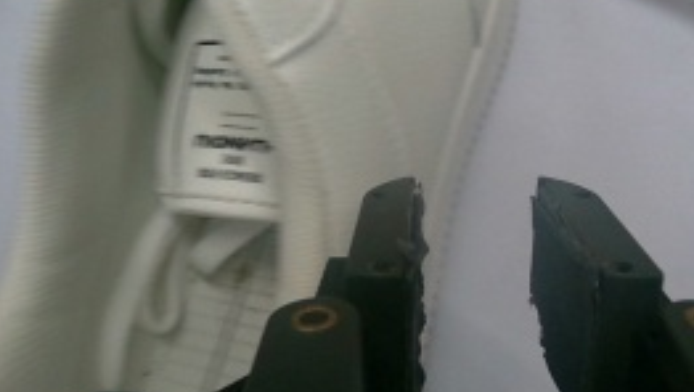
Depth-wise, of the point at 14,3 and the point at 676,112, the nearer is the point at 676,112.
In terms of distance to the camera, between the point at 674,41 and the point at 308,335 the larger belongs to the point at 674,41.
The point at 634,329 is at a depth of 6.9 centimetres.
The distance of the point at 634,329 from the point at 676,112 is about 14.2 centimetres.
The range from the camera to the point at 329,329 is 6.9 centimetres.
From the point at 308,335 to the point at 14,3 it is 28.8 centimetres.
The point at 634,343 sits 6.9 centimetres from the camera.
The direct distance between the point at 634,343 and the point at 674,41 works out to 16.2 centimetres.
